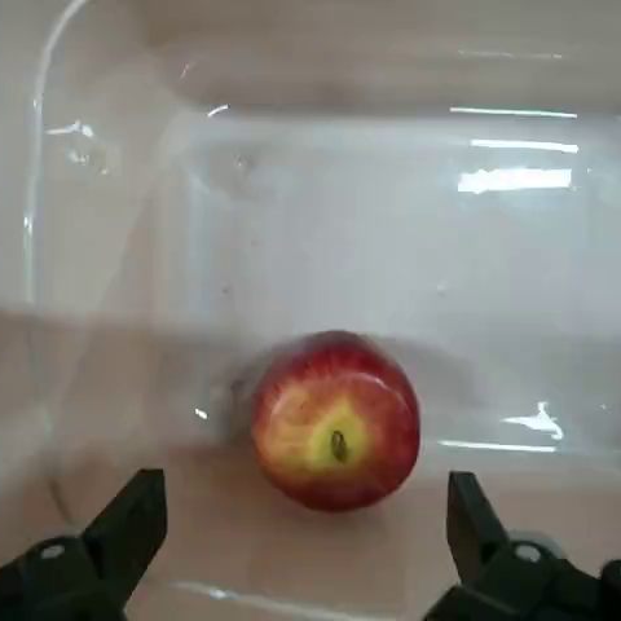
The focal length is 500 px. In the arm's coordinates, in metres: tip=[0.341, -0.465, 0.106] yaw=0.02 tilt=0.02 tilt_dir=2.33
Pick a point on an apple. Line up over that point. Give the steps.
Apple: pixel (338, 421)
Where the gripper would land: (318, 430)
Offset right in the image ≈ 0.008 m
Offset up in the image ≈ 0.005 m
Image right, in the arm's axes = (cos(yaw), sin(yaw)) = (cos(0.02), sin(0.02)) = (1.000, 0.020)
Image up, in the arm's axes = (-sin(yaw), cos(yaw)) = (-0.020, 1.000)
Move = offset right × image right + offset up × image up = 0.008 × (1.000, 0.020) + 0.005 × (-0.020, 1.000) = (0.008, 0.005) m
Target = tip + move = (0.341, -0.465) + (0.008, 0.005) = (0.349, -0.460) m
Distance to move = √(0.008² + 0.005²) = 0.009 m
Already lined up (within 0.02 m)? 0.009 < 0.02, so yes
